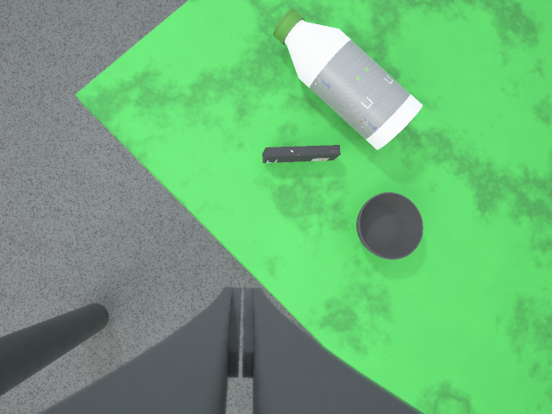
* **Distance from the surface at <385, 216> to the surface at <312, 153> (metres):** 0.098
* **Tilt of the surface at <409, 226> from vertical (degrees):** 22
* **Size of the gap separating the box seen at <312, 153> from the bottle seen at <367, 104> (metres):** 0.023
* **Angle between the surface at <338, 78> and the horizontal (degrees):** 39
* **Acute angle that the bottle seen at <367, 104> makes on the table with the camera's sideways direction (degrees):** 42
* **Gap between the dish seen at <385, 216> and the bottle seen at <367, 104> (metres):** 0.042
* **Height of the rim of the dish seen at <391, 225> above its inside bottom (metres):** 0.023
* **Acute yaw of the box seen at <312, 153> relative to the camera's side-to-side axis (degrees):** 4
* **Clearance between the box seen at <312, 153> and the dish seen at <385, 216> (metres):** 0.049
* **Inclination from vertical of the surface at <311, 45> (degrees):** 52
